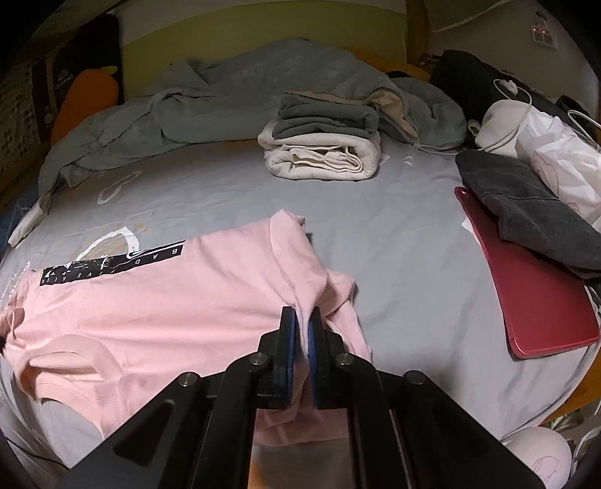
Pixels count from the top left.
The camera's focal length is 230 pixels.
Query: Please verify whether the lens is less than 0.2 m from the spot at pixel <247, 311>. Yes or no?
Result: Yes.
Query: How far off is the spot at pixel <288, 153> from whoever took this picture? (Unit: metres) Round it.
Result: 0.30 m or so.
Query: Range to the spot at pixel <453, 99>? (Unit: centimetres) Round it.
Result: Around 41 cm.
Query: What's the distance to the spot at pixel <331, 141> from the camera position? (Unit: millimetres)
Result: I'd say 274 mm.
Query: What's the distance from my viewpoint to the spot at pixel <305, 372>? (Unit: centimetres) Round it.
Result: Maybe 11 cm.
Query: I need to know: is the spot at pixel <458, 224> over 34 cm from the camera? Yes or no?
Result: No.
